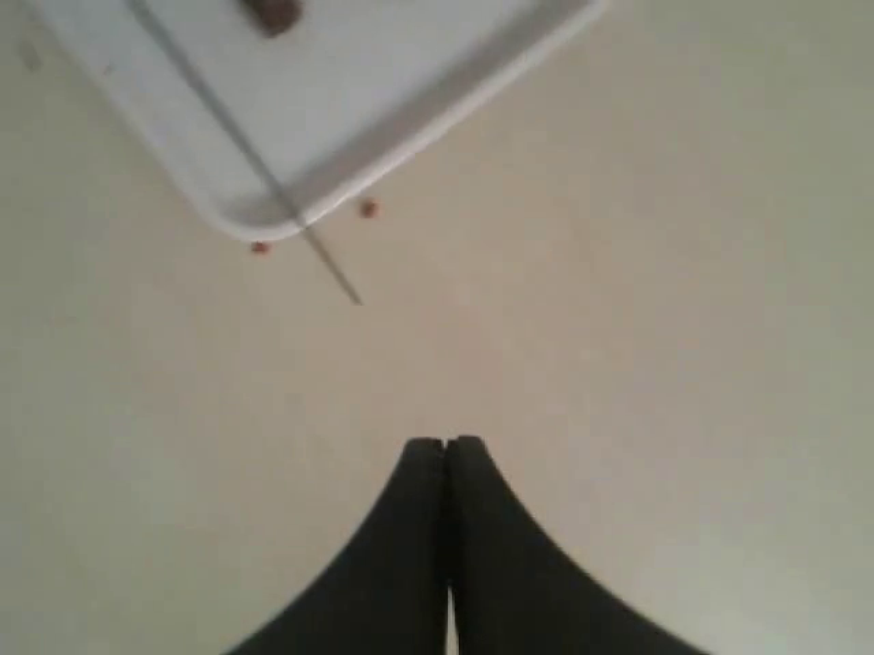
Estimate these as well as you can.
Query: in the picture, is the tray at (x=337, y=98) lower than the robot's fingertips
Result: No.
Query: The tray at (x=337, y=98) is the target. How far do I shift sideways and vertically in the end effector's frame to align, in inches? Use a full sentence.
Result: The alignment correction needed for the tray at (x=337, y=98) in gripper coordinates is 1.6 inches to the left and 2.1 inches up.
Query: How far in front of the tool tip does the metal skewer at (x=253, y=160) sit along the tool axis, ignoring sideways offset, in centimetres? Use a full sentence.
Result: The along-axis distance from the fingertips to the metal skewer at (x=253, y=160) works out to 19.8 centimetres.
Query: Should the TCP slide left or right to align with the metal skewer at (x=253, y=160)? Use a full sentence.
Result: In the photo, the metal skewer at (x=253, y=160) is found to the left of the gripper.
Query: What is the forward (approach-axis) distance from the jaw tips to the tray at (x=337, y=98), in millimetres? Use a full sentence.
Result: The forward distance from the fingertips along the gripper's axis to the tray at (x=337, y=98) is 207 millimetres.
